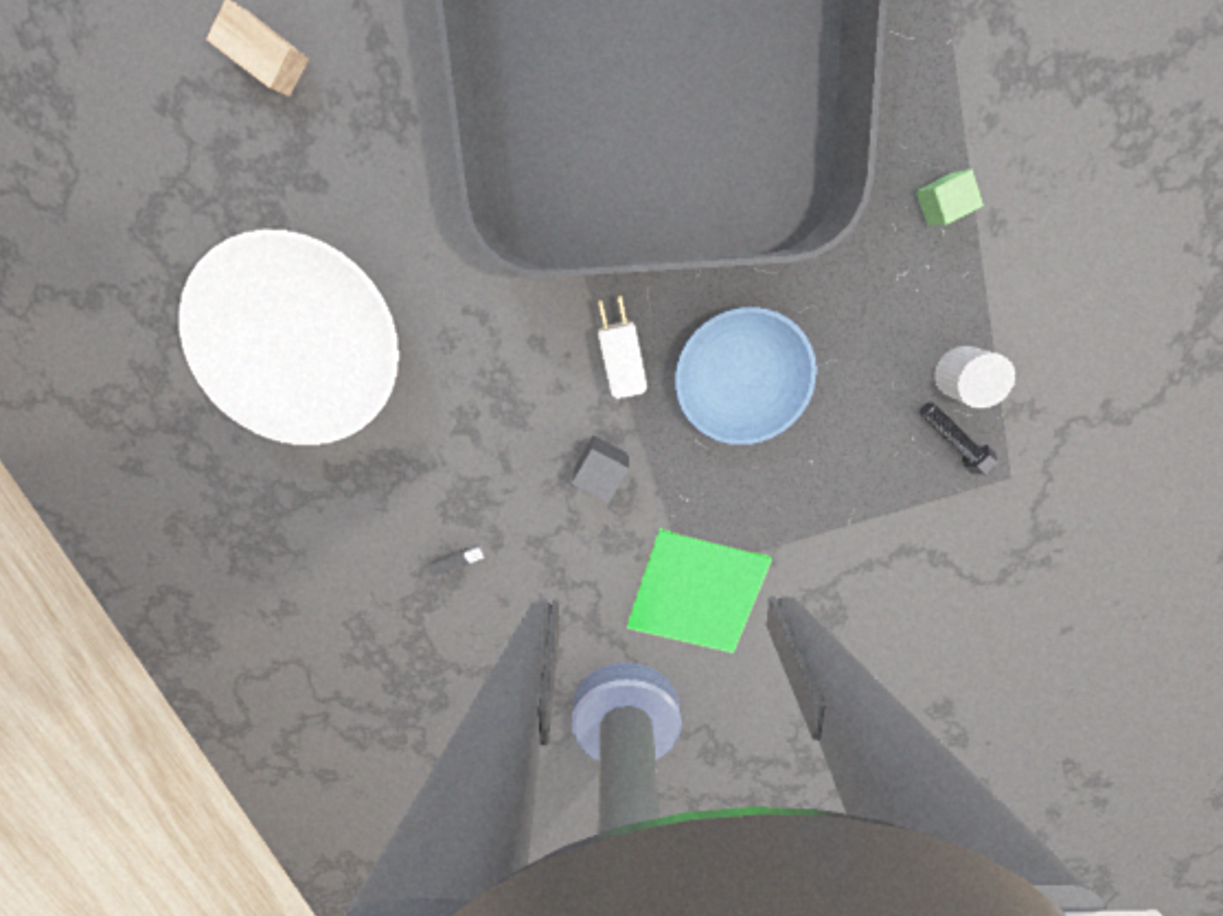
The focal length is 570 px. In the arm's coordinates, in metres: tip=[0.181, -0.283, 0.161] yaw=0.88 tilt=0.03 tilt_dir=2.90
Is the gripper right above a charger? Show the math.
Charger: at (621, 356)
Spot straight below the gripper: (628, 373)
Offset right in the image ≈ -0.005 m
Offset up in the image ≈ 0.012 m
Image right, in the arm's axes = (cos(yaw), sin(yaw)) = (cos(0.88), sin(0.88)) = (0.637, 0.771)
Image up, in the arm's axes = (-sin(yaw), cos(yaw)) = (-0.771, 0.637)
Move = offset right · image right + offset up · image up = -0.005 · (0.637, 0.771) + 0.012 · (-0.771, 0.637) = (-0.012, 0.004) m
New position = tip + move = (0.181, -0.283) + (-0.012, 0.004) = (0.169, -0.279) m
Distance to move = √((-0.012)² + 0.004²) = 0.013 m
Lined up (within 0.02 m)? 0.013 < 0.02, so yes
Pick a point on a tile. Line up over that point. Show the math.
Tile: at (698, 590)
Spot straight below the gripper: (628, 373)
Offset right in the image ≈ 0.055 m
Offset up in the image ≈ -0.180 m
Image right, in the arm's axes = (cos(yaw), sin(yaw)) = (cos(0.88), sin(0.88)) = (0.637, 0.771)
Image up, in the arm's axes = (-sin(yaw), cos(yaw)) = (-0.771, 0.637)
Move = offset right · image right + offset up · image up = 0.055 · (0.637, 0.771) + (-0.180) · (-0.771, 0.637) = (0.174, -0.072) m
New position = tip + move = (0.181, -0.283) + (0.174, -0.072) = (0.355, -0.355) m
Distance to move = √(0.174² + (-0.072)²) = 0.188 m
Lined up before the move (within 0.02 m)? 0.188 ≥ 0.02, so no
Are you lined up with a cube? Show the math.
Cube: at (950, 198)
Spot straight below the gripper: (628, 373)
Offset right in the image ≈ 0.192 m
Offset up in the image ≈ 0.104 m
Image right, in the arm's axes = (cos(yaw), sin(yaw)) = (cos(0.88), sin(0.88)) = (0.637, 0.771)
Image up, in the arm's axes = (-sin(yaw), cos(yaw)) = (-0.771, 0.637)
Move = offset right · image right + offset up · image up = 0.192 · (0.637, 0.771) + 0.104 · (-0.771, 0.637) = (0.042, 0.214) m
New position = tip + move = (0.181, -0.283) + (0.042, 0.214) = (0.223, -0.069) m
Distance to move = √(0.042² + 0.214²) = 0.218 m
Lined up (within 0.02 m)? 0.218 ≥ 0.02, so no
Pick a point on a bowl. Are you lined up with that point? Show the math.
Bowl: at (746, 375)
Spot straight below the gripper: (628, 373)
Offset right in the image ≈ 0.082 m
Offset up in the image ≈ -0.008 m
Image right, in the arm's axes = (cos(yaw), sin(yaw)) = (cos(0.88), sin(0.88)) = (0.637, 0.771)
Image up, in the arm's axes = (-sin(yaw), cos(yaw)) = (-0.771, 0.637)
Move = offset right · image right + offset up · image up = 0.082 · (0.637, 0.771) + (-0.008) · (-0.771, 0.637) = (0.058, 0.058) m
New position = tip + move = (0.181, -0.283) + (0.058, 0.058) = (0.239, -0.225) m
Distance to move = √(0.058² + 0.058²) = 0.082 m
Lined up (within 0.02 m)? 0.082 ≥ 0.02, so no
